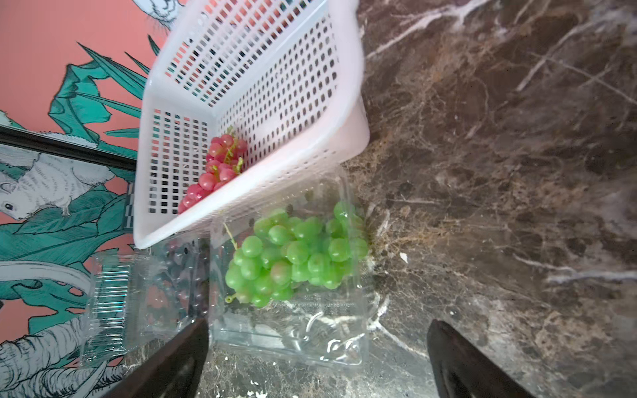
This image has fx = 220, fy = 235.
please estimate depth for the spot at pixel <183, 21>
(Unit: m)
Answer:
Approx. 0.282 m.
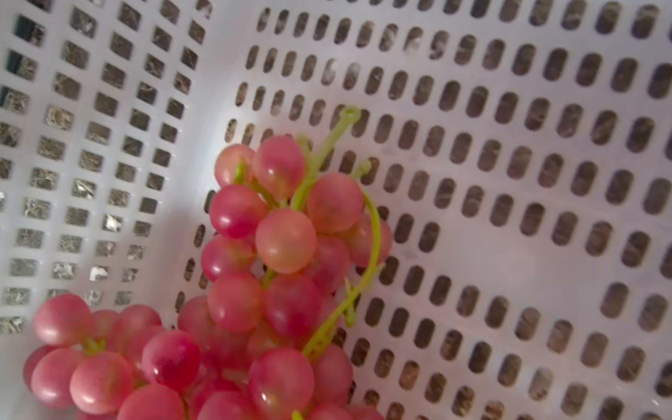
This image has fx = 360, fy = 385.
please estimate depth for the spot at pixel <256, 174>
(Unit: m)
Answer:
Approx. 0.130 m.
